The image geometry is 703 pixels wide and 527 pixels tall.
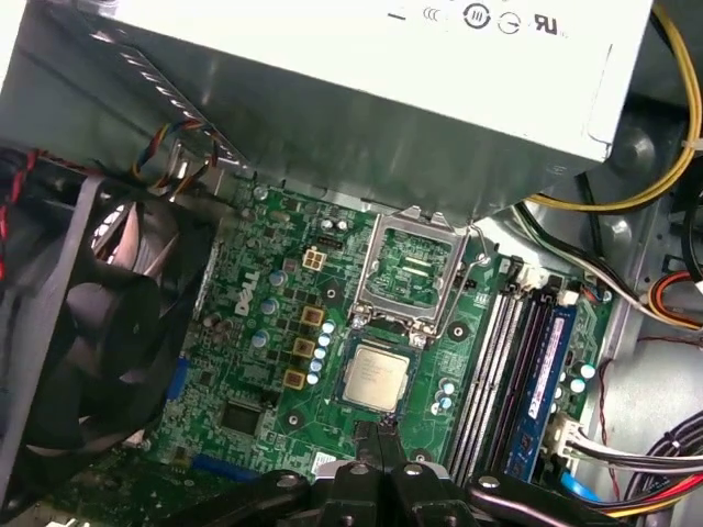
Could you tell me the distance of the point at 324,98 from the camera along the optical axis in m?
0.12

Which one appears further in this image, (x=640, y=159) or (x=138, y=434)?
(x=640, y=159)

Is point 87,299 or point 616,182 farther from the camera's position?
point 616,182

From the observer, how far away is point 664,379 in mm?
256

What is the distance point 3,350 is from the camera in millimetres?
104

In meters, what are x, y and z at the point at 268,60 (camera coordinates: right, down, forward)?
(-0.021, -0.052, 0.109)

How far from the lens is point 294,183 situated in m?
0.26

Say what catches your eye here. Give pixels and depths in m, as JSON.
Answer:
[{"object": "memory sticks", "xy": [544, 361], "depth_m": 0.227}, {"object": "cpu", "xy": [376, 374], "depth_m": 0.241}, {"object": "grey power supply box", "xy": [363, 88], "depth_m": 0.108}, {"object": "black fan", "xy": [99, 318], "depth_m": 0.135}, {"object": "green motherboard", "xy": [264, 361], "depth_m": 0.248}]

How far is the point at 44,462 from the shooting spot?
12.7 cm

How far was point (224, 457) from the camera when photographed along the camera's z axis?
0.810ft

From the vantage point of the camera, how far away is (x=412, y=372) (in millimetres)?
243

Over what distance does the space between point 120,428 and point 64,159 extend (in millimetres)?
102

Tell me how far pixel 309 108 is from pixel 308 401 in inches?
6.68

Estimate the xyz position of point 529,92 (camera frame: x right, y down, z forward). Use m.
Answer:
(0.044, -0.044, 0.107)

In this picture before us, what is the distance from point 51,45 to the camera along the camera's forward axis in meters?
0.12

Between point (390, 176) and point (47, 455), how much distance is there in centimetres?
15.6

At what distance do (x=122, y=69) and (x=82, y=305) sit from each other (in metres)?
0.08

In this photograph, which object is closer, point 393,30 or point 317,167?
point 393,30
